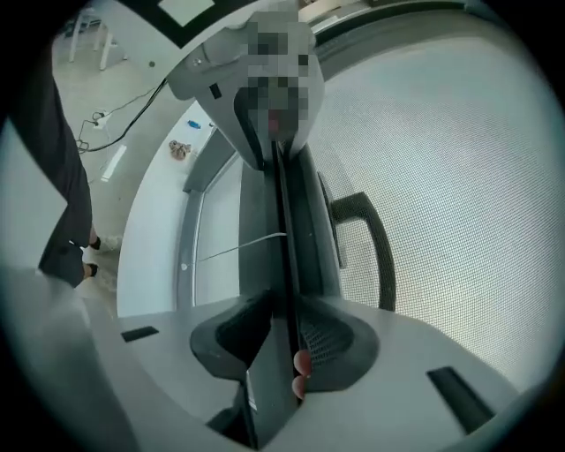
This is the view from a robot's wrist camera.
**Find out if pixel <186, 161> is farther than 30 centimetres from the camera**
Yep

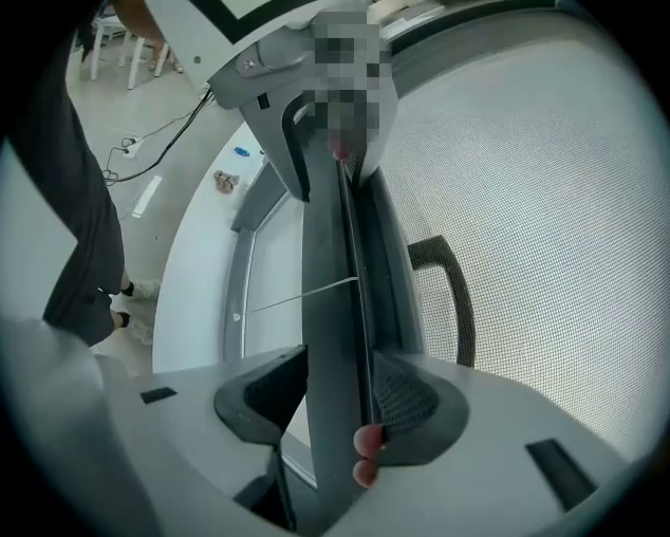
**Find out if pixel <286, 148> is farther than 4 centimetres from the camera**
Yep

